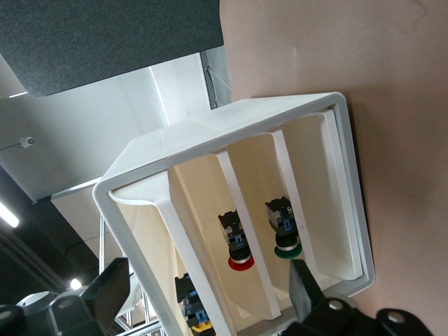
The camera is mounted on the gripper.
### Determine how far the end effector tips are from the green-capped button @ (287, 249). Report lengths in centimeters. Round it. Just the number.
23

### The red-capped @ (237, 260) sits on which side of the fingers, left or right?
right

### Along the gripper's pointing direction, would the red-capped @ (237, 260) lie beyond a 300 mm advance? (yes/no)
no

